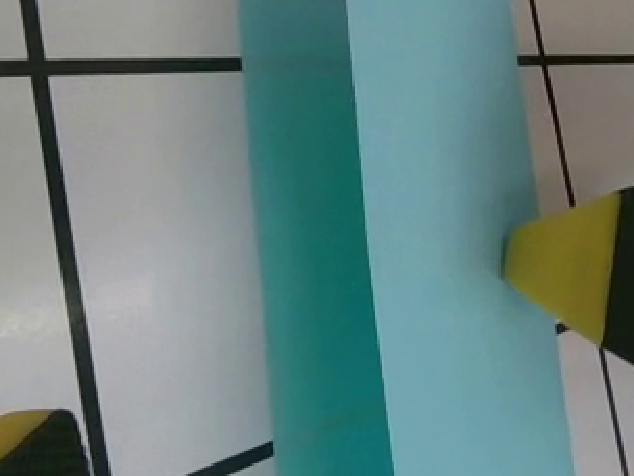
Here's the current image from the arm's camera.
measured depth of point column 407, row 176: 200 millimetres
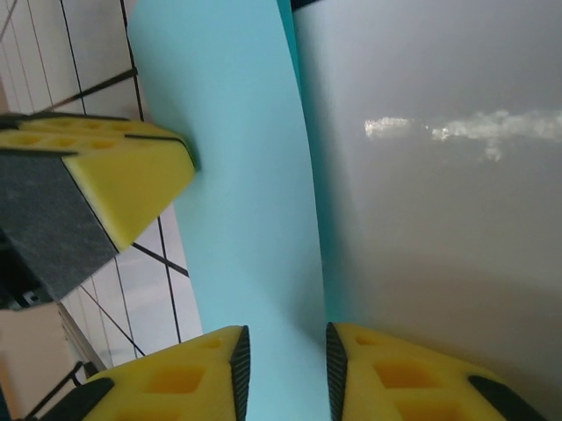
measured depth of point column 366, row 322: 96 millimetres
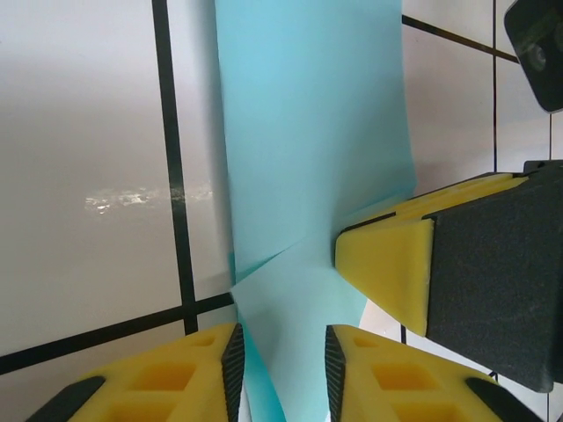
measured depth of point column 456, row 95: 180 millimetres
